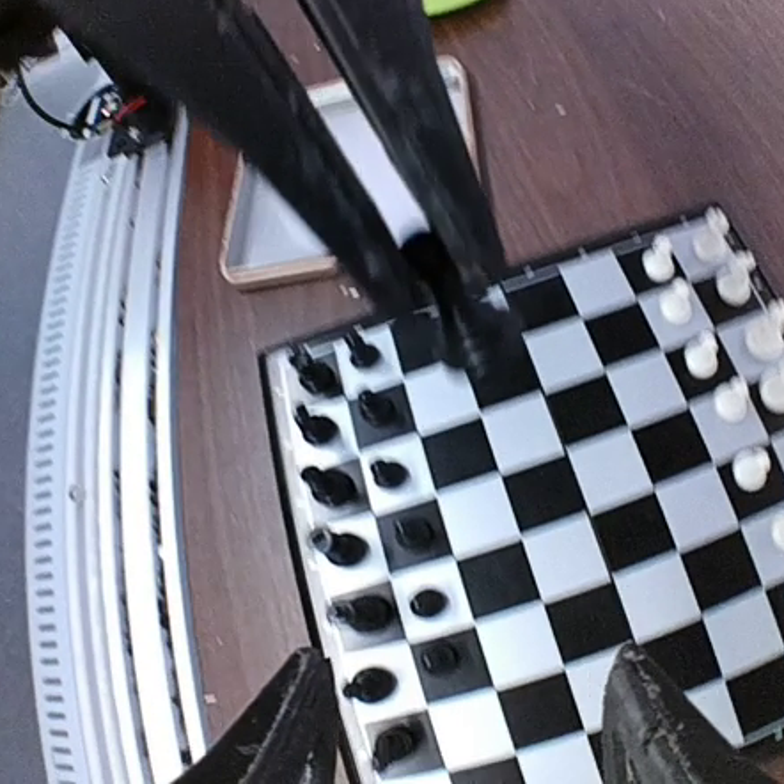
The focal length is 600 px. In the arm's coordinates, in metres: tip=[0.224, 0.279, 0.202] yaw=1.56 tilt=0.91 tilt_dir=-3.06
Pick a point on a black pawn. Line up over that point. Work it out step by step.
Black pawn: pixel (344, 548)
Spot straight below the gripper: (516, 662)
Error right in the picture: about -0.076 m
Error up in the picture: about 0.052 m
Picture right, in the arm's axes = (cos(yaw), sin(yaw)) = (cos(1.56), sin(1.56)) = (0.011, 1.000)
Picture up, in the arm's axes = (-sin(yaw), cos(yaw)) = (-1.000, 0.011)
Move = error right * picture right + error up * picture up = -0.076 * (0.011, 1.000) + 0.052 * (-1.000, 0.011) = (-0.053, -0.075) m
Target = tip + move = (0.224, 0.279) + (-0.053, -0.075) = (0.171, 0.204) m
Distance to move = sqrt((-0.053)^2 + (-0.075)^2) = 0.092 m
Already lined up (within 0.02 m)? 0.092 >= 0.02, so no
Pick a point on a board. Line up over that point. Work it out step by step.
Board: pixel (573, 518)
Spot straight below the gripper: (516, 662)
Error right in the picture: about 0.028 m
Error up in the picture: about 0.064 m
Picture right, in the arm's axes = (cos(yaw), sin(yaw)) = (cos(1.56), sin(1.56)) = (0.011, 1.000)
Picture up, in the arm's axes = (-sin(yaw), cos(yaw)) = (-1.000, 0.011)
Move = error right * picture right + error up * picture up = 0.028 * (0.011, 1.000) + 0.064 * (-1.000, 0.011) = (-0.064, 0.029) m
Target = tip + move = (0.224, 0.279) + (-0.064, 0.029) = (0.160, 0.308) m
Distance to move = sqrt((-0.064)^2 + 0.029^2) = 0.070 m
Already lined up (within 0.02 m)? 0.070 >= 0.02, so no
